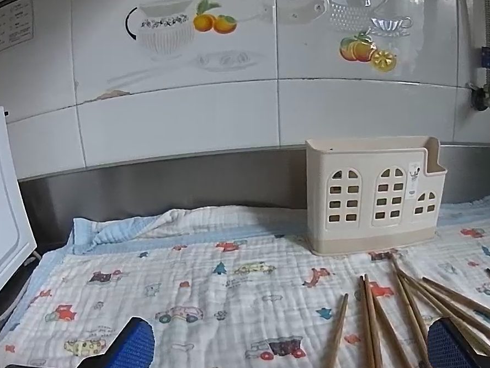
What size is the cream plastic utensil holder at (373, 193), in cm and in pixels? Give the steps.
Physical span ≈ 15.6 cm
Edge pixels: (375, 138), (379, 250)
Apparent span = sqrt((379 - 375)^2 + (250 - 138)^2) = 112 px
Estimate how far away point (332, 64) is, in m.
0.497
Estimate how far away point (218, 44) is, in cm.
45.5
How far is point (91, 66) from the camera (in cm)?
42.7
